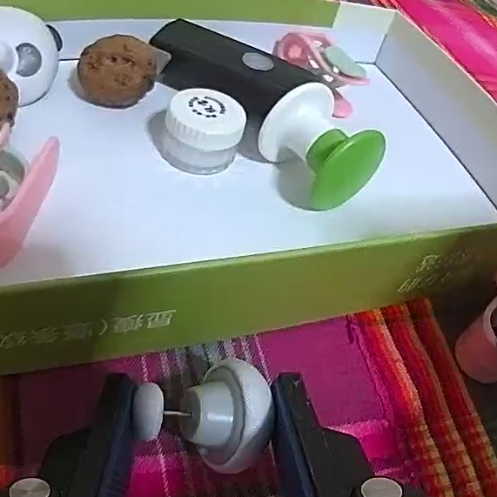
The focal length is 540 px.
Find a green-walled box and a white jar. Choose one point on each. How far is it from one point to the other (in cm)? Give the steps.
Green-walled box: at (64, 298), depth ≈ 10.5 cm
White jar: at (204, 125), depth ≈ 17.1 cm
Difference across the image ≈ 5.8 cm
Depth difference = 17.1 - 10.5 = 6.6 cm
Straight-line distance = √(difference across the image² + depth difference²) = √(5.8² + 6.6²) = 8.8 cm
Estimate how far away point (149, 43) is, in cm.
19.9
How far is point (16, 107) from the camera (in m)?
0.168
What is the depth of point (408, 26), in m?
0.239
